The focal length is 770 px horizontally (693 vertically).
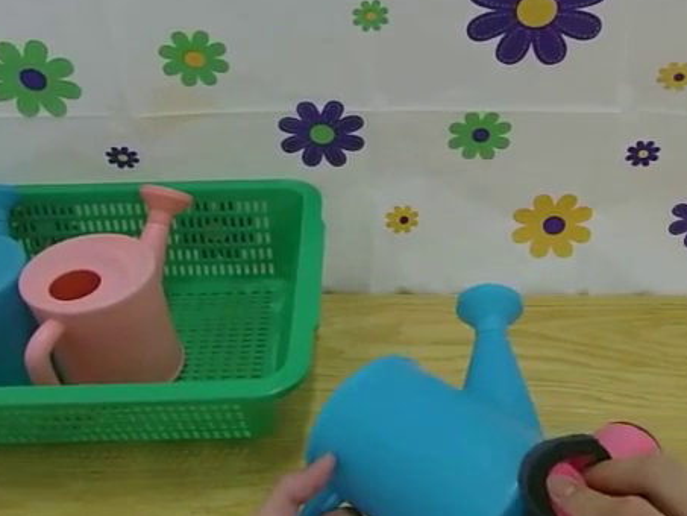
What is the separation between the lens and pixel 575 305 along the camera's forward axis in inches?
27.09

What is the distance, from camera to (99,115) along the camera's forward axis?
640mm

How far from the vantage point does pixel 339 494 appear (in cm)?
42.0

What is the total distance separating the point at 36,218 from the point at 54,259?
0.476 ft

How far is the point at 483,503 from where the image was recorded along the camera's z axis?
0.377 metres

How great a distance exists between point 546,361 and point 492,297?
18.9 cm

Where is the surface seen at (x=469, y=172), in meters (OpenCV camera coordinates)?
(0.110, -0.082, 0.671)

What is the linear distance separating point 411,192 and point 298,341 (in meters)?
0.229

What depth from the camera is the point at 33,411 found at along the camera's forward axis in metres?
0.517

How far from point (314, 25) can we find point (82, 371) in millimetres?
326

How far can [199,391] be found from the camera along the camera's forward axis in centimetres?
49.7

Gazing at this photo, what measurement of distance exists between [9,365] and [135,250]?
128mm

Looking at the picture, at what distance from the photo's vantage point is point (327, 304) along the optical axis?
0.707 m

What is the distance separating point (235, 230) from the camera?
27.42 inches

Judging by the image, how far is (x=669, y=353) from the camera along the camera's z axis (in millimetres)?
627

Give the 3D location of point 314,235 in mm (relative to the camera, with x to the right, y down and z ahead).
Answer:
(-22, -19, 603)

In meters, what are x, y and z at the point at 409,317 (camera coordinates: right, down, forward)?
(0.058, 0.059, 0.677)
